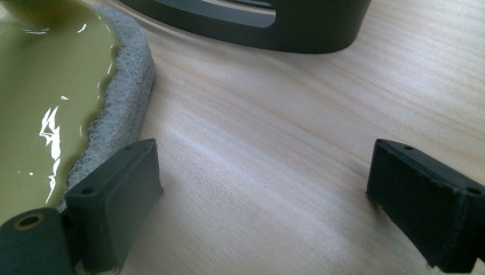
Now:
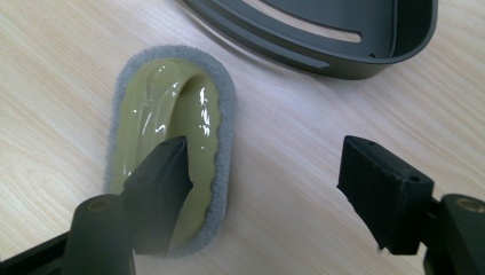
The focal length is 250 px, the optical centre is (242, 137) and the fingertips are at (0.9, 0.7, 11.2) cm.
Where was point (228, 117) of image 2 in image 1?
[128, 72]
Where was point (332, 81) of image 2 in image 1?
[289, 57]
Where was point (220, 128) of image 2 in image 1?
[110, 83]
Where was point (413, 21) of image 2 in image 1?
out of view
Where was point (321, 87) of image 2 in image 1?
[276, 63]
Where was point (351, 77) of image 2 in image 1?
[313, 48]
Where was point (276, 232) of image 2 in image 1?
out of view
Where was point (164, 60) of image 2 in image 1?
out of view
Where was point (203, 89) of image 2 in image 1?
[84, 26]
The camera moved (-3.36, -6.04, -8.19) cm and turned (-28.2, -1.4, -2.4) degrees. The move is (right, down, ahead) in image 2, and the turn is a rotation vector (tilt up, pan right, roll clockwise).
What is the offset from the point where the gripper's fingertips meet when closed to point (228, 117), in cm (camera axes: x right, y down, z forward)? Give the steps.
Match in image 1: (128, 72)
Lens distortion: small
Corrected for the turn = (128, 72) rotated by (28.2, 1.4, 2.4) degrees = (107, -99)
Parallax in y = -99 - 117 = -216 px
Pixels from centre = -99 - 137 = -236 px
Depth = (focal length * move down - pixels from centre * move ahead) / parallax = (250 * (-6.04) - (-236) * (-8.19)) / (-216) = (-1510 - 1932.84) / (-216) = -3442.84 / (-216) = 15.9 cm
Right of the camera = (x - centre x) * depth / focal length = (228 - 242) * 15.9 / 250 = -0.9 cm
Down from the camera = (y - centre y) * depth / focal length = (117 - 137) * 15.9 / 250 = -1.3 cm
Offset = (right, down, depth) - fingertips = (-0.9, -1.3, 15.9) - (0.9, 0.7, 11.2) = (-1.8, -2.0, 4.7) cm
Between the fingers? no
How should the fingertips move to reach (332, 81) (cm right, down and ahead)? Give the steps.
Match in image 1: (289, 57)
Lens distortion: small
Corrected for the turn = (289, 57) rotated by (28.2, 1.4, 2.4) degrees = (322, -119)
Parallax in y = -119 - 81 = -200 px
Pixels from centre = -119 - 137 = -256 px
Depth = (focal length * move down - pixels from centre * move ahead) / parallax = (250 * (-6.04) - (-256) * (-8.19)) / (-200) = (-1510 - 2096.64) / (-200) = -3606.64 / (-200) = 18.0 cm
Right of the camera = (x - centre x) * depth / focal length = (332 - 242) * 18.0 / 250 = 6.5 cm
Down from the camera = (y - centre y) * depth / focal length = (81 - 137) * 18.0 / 250 = -4.0 cm
Offset = (right, down, depth) - fingertips = (6.5, -4.0, 18.0) - (0.9, 0.7, 11.2) = (5.6, -4.7, 6.8) cm
Between the fingers? no
